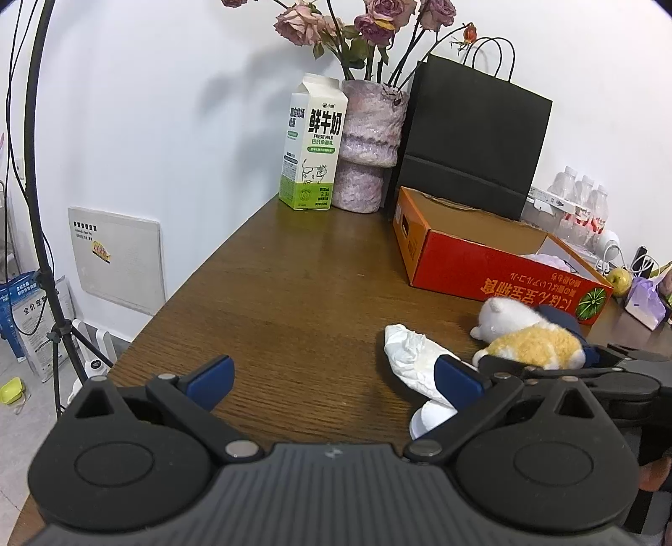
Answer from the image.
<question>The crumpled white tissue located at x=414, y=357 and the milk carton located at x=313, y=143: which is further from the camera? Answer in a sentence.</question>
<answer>Of the crumpled white tissue located at x=414, y=357 and the milk carton located at x=313, y=143, the more remote from the camera is the milk carton.</answer>
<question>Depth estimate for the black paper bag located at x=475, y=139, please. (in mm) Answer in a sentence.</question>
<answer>Seen from the camera, the black paper bag located at x=475, y=139 lies at a depth of 477 mm.</answer>
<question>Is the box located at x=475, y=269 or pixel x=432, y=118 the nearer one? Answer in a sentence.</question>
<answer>Between the box located at x=475, y=269 and pixel x=432, y=118, the lens is nearest to the box located at x=475, y=269.</answer>
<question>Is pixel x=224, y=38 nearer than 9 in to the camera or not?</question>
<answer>nope</answer>
